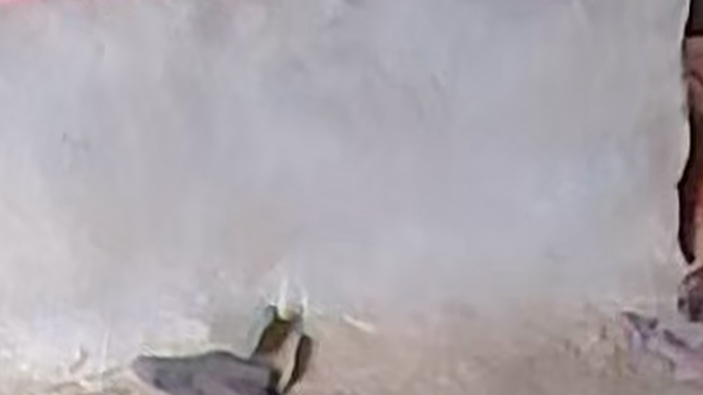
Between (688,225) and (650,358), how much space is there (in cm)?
24.1

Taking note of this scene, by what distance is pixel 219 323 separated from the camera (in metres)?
1.570

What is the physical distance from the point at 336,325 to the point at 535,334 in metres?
0.233

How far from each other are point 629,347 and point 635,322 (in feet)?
0.157

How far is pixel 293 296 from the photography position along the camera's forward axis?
1.604m

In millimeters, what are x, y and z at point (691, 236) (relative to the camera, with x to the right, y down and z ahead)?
(431, 50, 1773)

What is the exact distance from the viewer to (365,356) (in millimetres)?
1557

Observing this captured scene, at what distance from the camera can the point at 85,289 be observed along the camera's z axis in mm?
1510

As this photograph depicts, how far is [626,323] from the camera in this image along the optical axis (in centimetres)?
163.9

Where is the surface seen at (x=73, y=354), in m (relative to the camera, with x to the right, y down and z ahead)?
(-0.310, 0.175, 1.520)

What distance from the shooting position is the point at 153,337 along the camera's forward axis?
1.548 meters

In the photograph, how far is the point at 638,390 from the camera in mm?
1542

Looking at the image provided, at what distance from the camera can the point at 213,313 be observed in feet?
5.124

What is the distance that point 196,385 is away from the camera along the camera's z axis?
4.851ft

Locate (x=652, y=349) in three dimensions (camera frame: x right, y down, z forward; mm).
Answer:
(353, 179, 1633)
